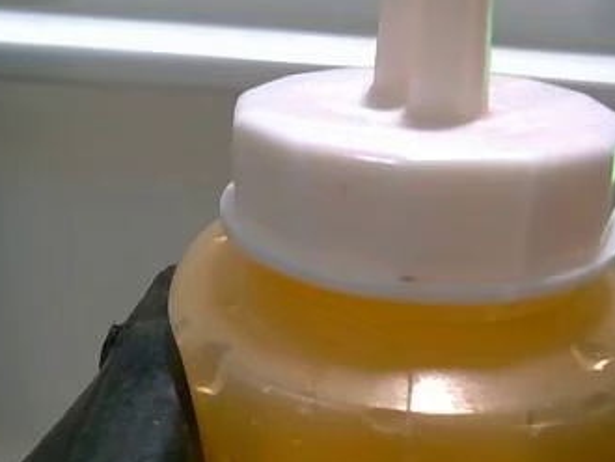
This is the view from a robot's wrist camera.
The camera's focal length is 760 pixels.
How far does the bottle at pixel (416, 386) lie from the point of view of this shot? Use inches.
Approx. 2.2 in
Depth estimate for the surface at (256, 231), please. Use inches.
Approx. 2.5 in
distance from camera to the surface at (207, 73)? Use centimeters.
Approx. 18.7 cm
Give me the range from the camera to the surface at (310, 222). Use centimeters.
Approx. 5.9 cm
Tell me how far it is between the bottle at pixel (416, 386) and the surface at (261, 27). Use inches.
Approx. 6.0 in
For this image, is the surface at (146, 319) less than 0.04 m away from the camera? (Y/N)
N
